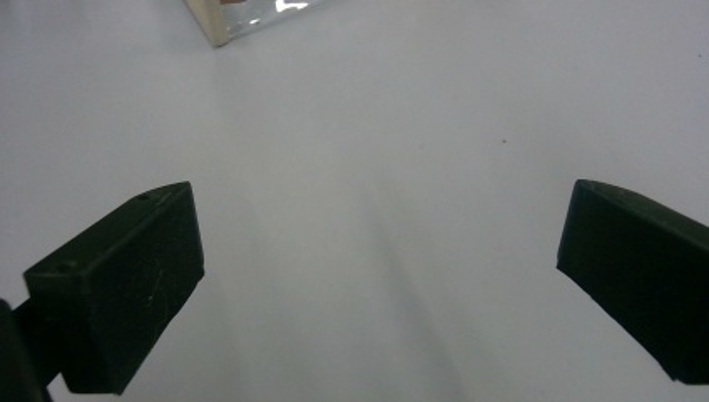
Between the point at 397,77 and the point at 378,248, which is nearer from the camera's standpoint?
the point at 378,248

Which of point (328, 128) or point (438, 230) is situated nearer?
point (438, 230)

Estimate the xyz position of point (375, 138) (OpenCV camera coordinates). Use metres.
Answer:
(0.013, -0.038, 0.222)

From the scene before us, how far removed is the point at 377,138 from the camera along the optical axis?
0.222m

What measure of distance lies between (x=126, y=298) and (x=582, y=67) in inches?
11.01

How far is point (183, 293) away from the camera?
0.080m

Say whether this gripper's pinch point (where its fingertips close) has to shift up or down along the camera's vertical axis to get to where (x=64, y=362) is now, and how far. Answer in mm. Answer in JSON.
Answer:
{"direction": "down", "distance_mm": 19}

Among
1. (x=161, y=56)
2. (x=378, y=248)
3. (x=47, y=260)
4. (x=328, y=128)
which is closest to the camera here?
(x=47, y=260)

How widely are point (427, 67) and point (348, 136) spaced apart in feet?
0.241

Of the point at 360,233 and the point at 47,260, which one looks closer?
the point at 47,260

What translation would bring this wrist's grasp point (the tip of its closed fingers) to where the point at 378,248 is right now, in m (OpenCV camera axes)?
(0.005, 0.019, 0.085)

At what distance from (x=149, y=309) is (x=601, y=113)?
260 millimetres

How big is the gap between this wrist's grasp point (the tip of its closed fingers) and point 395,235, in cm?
8.9

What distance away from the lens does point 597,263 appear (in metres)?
0.079

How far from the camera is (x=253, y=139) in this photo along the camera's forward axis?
8.81 inches

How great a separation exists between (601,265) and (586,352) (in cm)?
12.9

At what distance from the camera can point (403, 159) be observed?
0.216 m

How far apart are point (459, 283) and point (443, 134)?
0.090 meters

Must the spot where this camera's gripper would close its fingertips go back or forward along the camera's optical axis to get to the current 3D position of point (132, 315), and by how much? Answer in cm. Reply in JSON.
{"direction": "back", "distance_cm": 4.8}

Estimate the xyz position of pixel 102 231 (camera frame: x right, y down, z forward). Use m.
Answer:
(-0.046, 0.006, 0.066)

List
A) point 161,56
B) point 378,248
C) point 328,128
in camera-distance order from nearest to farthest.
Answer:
point 378,248 → point 328,128 → point 161,56

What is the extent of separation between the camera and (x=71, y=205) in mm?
212

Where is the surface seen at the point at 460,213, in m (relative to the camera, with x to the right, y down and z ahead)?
(0.060, 0.007, 0.203)

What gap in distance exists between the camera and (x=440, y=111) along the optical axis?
0.750 feet

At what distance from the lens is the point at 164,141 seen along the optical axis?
0.225 meters

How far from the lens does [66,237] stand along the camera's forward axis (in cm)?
20.5

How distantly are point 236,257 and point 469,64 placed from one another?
0.191 metres
